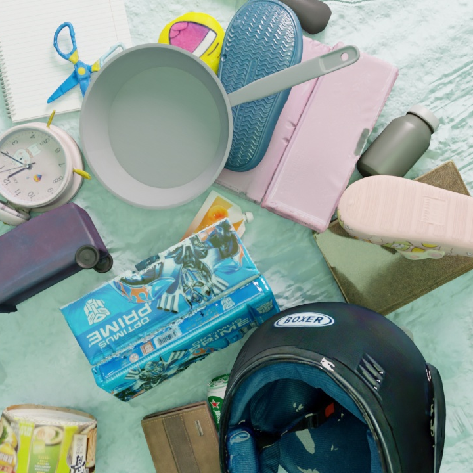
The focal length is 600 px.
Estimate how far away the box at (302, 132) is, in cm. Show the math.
Opposite edges: (362, 52), (283, 216)
Real size ≈ 23.3 cm
Size in the image = √((362 − 283)² + (216 − 52)²) = 182 px
Depth = focal length × real size / size in the image = 600 × 23.3 / 182 = 76.8 cm
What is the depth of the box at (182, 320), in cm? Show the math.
Opposite edges: (87, 358), (255, 264)
Real size ≈ 24.0 cm
Size in the image = √((255 − 87)² + (358 − 264)²) = 193 px
Depth = focal length × real size / size in the image = 600 × 24.0 / 193 = 74.6 cm
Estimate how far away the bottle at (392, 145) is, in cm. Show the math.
Opposite edges: (425, 107), (363, 177)
Real size ≈ 12.1 cm
Size in the image = √((425 − 363)² + (177 − 107)²) = 94 px
Depth = focal length × real size / size in the image = 600 × 12.1 / 94 = 77.2 cm
